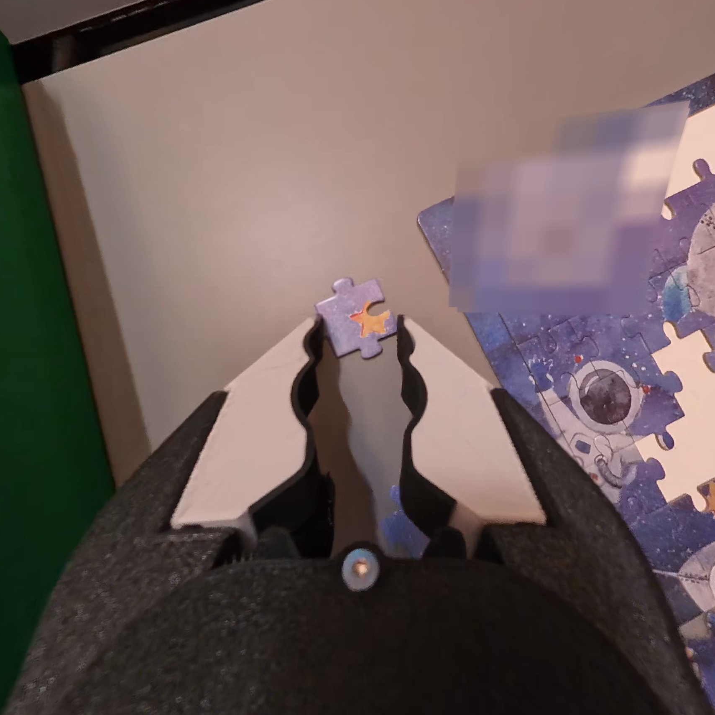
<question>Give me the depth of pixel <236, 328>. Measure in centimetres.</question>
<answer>15.6 centimetres</answer>
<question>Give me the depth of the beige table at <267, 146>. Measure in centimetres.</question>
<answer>16.2 centimetres</answer>
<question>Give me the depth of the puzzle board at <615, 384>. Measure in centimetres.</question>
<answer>15.3 centimetres</answer>
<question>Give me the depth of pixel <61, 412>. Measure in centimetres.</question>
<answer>13.4 centimetres</answer>
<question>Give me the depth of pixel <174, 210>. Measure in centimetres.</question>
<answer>16.0 centimetres</answer>
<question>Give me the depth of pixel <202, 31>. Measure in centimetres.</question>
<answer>16.5 centimetres</answer>
